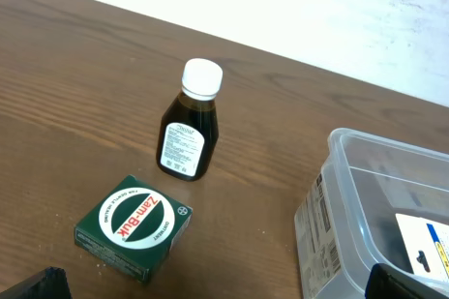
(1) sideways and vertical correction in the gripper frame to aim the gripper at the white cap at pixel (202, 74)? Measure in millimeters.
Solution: left 6 mm; up 32 mm
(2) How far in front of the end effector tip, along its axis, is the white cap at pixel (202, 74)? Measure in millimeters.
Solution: 179 mm
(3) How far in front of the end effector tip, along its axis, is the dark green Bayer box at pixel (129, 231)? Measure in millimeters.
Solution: 115 mm
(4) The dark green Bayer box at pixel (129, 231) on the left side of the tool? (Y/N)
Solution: Y
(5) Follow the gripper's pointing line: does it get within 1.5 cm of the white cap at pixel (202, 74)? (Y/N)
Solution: N
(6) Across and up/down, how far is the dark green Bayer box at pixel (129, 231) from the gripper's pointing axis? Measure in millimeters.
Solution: left 59 mm; down 68 mm
